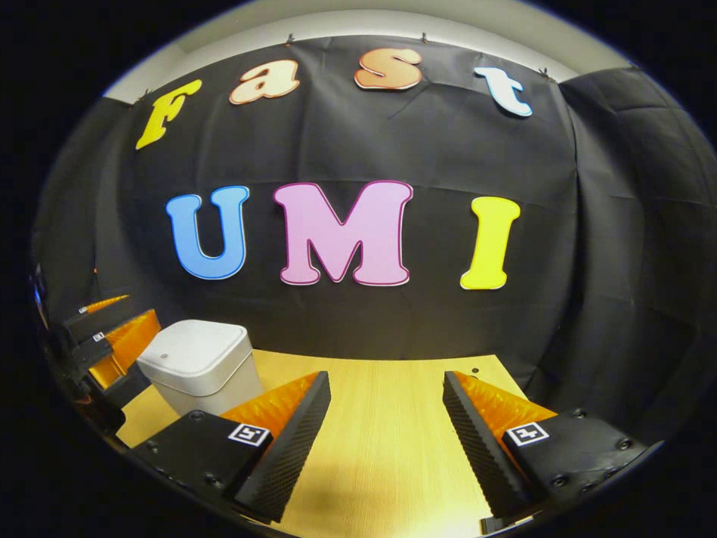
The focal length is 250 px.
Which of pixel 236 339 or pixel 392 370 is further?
pixel 392 370

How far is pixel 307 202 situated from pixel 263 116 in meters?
0.352

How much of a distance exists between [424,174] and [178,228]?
746 millimetres

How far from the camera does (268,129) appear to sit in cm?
53.3

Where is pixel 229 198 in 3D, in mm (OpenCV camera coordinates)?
(-372, -228, 587)

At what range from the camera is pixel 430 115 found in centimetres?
50.9

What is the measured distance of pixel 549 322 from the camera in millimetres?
663

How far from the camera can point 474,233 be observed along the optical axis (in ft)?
1.950

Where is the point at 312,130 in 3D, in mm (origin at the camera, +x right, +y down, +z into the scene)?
(-132, -419, 532)

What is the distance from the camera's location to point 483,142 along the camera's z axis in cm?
52.0

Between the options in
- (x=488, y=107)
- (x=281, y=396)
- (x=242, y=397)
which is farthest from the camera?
(x=488, y=107)

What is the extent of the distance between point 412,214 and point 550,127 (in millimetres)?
664

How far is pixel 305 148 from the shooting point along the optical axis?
54.7cm

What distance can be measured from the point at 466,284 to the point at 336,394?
1.689 feet

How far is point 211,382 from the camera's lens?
27.3cm

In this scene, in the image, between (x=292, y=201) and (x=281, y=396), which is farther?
(x=292, y=201)

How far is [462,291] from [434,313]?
111mm

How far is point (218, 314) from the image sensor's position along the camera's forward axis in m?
0.720

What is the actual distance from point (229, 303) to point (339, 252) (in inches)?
16.67

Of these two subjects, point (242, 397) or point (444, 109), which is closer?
point (242, 397)

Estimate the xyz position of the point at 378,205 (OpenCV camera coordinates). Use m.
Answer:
(0.049, -0.181, 0.579)

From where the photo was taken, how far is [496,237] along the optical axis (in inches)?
23.36

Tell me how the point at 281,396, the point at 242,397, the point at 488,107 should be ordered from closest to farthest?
the point at 281,396 < the point at 242,397 < the point at 488,107
